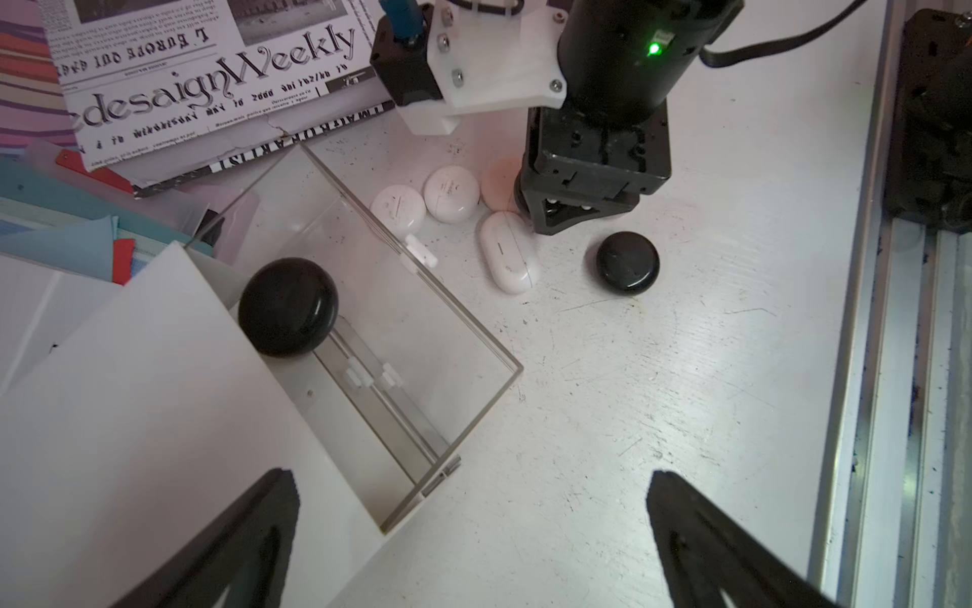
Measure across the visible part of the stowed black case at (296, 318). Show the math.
True size ≈ 4.8 cm
Endpoints: (260, 268), (317, 346)
Size in the image = √((317 − 260)² + (346 − 268)²) = 97 px
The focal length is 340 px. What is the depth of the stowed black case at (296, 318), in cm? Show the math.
Distance = focal length × true size ÷ size in the image = 340 × 4.8 ÷ 97 = 16.8 cm
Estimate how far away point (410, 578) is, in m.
0.23
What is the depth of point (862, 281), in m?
0.26
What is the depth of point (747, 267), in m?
0.27
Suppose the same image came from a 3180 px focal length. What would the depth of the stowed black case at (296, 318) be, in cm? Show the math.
Distance = focal length × true size ÷ size in the image = 3180 × 4.8 ÷ 97 = 157.4 cm
